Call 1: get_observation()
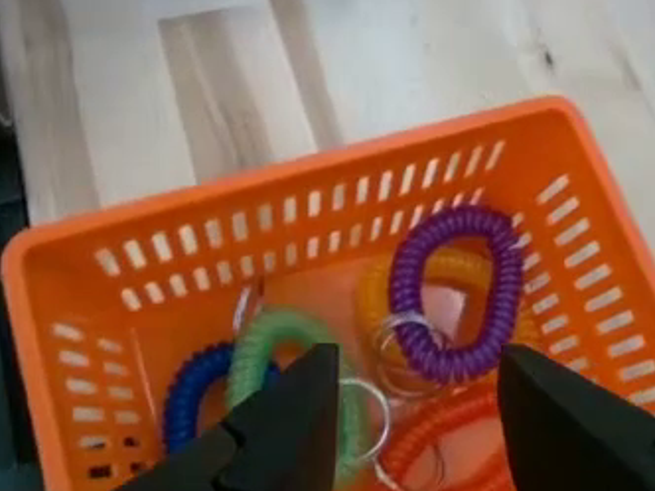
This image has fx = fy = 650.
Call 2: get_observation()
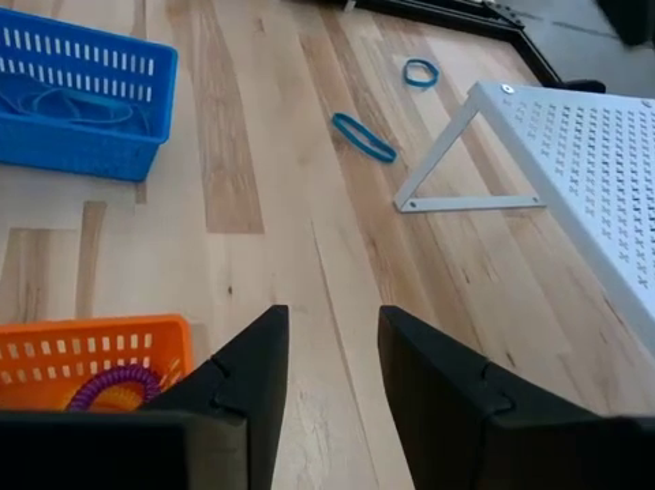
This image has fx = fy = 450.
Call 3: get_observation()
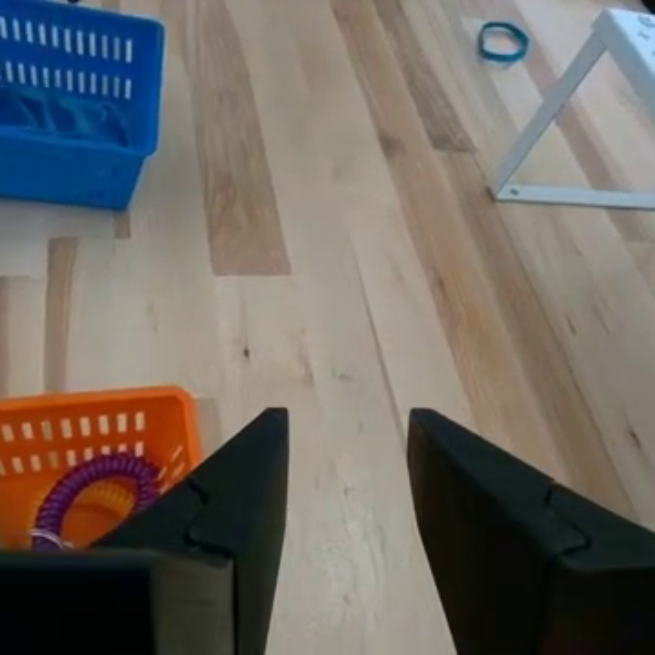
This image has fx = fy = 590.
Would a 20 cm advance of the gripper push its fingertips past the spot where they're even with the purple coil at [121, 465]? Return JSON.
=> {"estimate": true}
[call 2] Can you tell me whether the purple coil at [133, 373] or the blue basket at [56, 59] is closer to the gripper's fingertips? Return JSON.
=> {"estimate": "purple coil"}
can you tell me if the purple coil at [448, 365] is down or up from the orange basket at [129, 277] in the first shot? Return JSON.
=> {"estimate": "down"}
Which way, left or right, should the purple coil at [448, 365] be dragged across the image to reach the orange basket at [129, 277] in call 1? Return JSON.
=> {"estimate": "left"}
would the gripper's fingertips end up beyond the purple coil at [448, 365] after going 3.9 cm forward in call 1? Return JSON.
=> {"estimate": false}
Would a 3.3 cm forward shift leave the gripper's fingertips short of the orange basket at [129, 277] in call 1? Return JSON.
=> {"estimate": true}
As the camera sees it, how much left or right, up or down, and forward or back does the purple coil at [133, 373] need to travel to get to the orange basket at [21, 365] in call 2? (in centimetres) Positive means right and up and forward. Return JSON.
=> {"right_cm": -5.0, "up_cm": 0.9, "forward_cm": -1.9}
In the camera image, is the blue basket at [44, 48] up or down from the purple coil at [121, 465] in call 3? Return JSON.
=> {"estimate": "up"}
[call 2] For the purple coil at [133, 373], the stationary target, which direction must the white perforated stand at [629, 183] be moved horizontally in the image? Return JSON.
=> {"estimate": "left"}
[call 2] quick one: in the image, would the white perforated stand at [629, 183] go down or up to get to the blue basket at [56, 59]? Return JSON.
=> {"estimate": "up"}
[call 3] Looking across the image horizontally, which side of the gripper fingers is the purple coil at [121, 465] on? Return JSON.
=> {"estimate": "left"}
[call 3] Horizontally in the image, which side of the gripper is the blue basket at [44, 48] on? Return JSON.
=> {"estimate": "left"}
